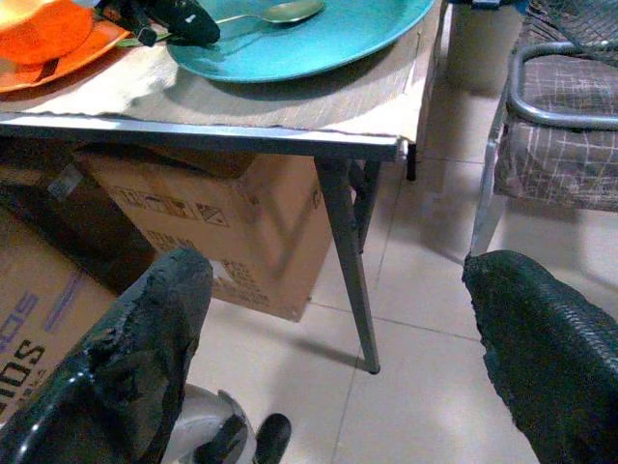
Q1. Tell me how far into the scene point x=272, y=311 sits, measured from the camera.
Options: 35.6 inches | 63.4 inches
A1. 35.6 inches

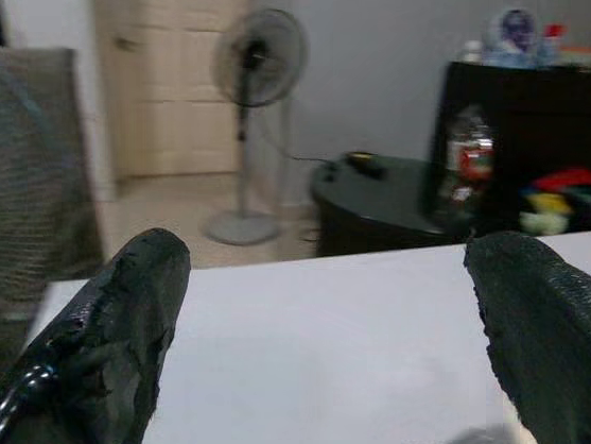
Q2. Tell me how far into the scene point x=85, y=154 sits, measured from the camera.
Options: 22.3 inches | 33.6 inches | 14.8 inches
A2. 33.6 inches

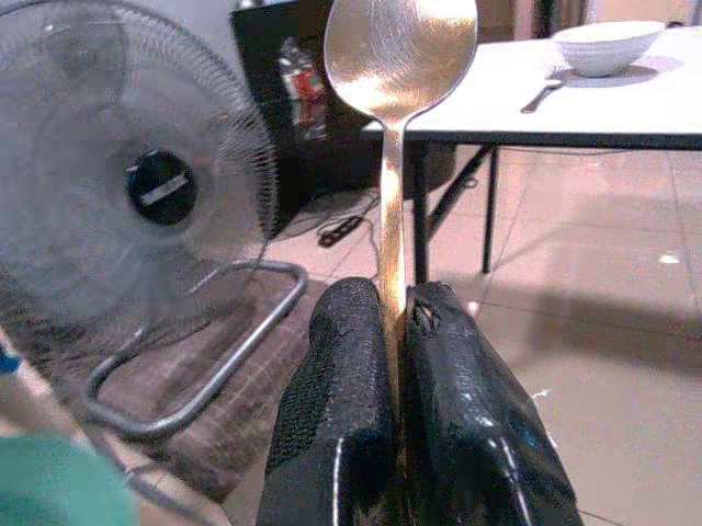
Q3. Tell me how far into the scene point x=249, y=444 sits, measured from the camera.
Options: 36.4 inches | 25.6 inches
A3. 25.6 inches

